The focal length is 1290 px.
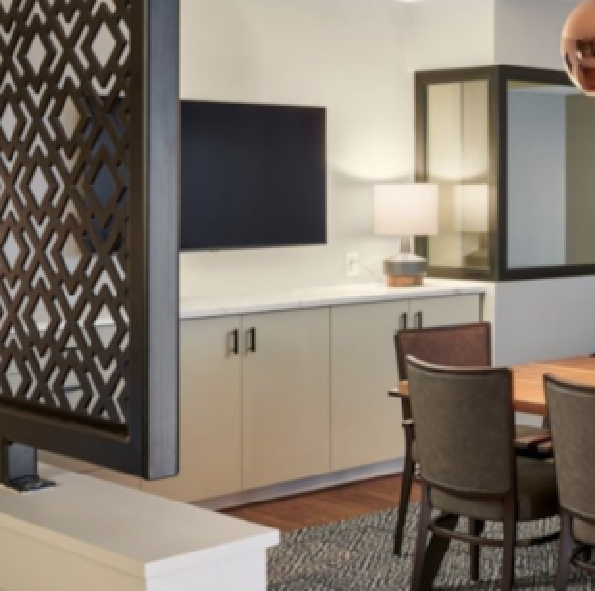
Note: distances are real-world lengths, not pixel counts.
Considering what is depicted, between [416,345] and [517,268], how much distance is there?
212 cm

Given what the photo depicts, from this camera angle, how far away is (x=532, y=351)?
6.92m

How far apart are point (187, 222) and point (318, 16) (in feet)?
4.54

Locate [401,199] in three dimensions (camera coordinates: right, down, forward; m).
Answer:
(0.54, -0.50, 6.65)

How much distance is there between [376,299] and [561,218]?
1.50 m

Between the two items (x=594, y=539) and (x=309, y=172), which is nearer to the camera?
(x=594, y=539)

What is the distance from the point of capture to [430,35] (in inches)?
275

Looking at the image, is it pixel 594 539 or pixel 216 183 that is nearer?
pixel 594 539

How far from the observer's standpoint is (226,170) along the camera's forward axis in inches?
245

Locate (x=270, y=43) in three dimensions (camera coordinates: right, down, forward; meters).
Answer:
(-0.13, -1.25, 6.45)

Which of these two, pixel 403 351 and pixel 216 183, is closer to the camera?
pixel 403 351

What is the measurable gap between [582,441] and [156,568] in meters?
2.16

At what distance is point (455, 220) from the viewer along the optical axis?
22.8ft

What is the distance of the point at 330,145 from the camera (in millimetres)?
6749

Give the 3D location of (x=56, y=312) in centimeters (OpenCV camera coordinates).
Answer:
(-37, 3, 202)

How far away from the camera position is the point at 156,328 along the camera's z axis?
1717 mm

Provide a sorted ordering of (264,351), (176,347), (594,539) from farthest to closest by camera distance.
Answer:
(264,351)
(594,539)
(176,347)

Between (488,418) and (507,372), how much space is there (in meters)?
0.16

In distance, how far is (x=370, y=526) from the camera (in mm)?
5476

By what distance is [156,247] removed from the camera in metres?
1.70

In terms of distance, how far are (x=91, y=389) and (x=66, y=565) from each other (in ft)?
0.87

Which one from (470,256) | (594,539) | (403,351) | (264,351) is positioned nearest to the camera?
(594,539)

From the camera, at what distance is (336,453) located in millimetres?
6173
